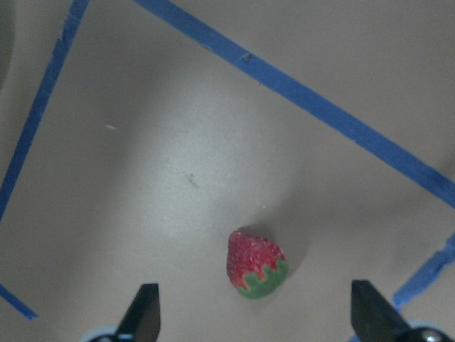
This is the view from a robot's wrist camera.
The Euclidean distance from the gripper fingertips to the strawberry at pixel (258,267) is 1.2 centimetres.
